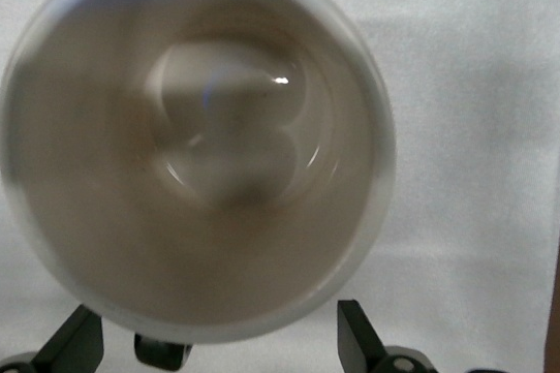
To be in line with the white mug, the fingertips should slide 0.4in to the left.
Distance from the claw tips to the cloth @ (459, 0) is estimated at 6.1in.
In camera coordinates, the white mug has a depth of 6.8in.
